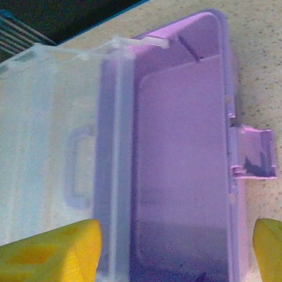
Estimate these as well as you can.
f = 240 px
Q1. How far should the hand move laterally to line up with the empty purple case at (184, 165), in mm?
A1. Approximately 11 mm to the right.

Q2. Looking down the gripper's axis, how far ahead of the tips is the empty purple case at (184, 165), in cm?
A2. 17.2 cm along the approach axis.

